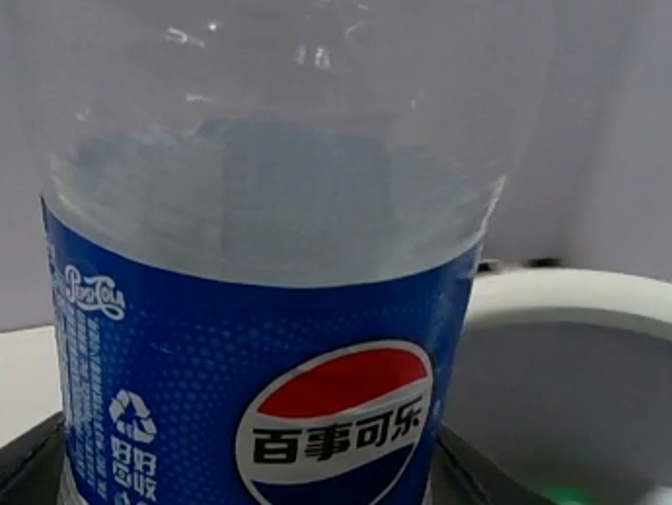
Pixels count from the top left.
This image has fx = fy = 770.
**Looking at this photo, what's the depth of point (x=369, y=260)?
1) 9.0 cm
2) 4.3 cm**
1

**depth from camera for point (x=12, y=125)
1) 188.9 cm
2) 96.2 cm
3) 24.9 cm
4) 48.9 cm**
4

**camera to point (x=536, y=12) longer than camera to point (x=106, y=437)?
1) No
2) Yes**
2

